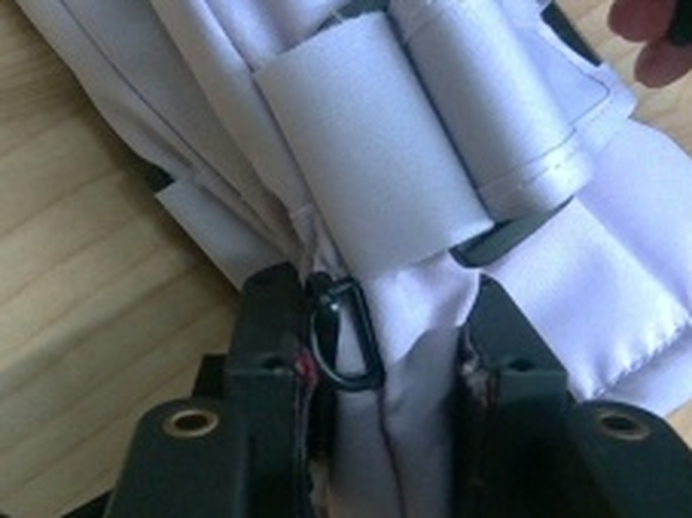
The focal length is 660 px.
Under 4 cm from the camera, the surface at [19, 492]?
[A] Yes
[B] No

B

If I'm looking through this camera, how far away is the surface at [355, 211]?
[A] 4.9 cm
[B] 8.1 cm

B

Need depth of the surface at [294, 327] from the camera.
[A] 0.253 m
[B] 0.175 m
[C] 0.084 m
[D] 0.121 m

C

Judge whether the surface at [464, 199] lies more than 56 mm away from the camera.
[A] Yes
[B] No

A

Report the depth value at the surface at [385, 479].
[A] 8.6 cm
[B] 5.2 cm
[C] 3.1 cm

A

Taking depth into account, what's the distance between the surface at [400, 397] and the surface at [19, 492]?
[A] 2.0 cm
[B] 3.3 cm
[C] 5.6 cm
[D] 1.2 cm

C

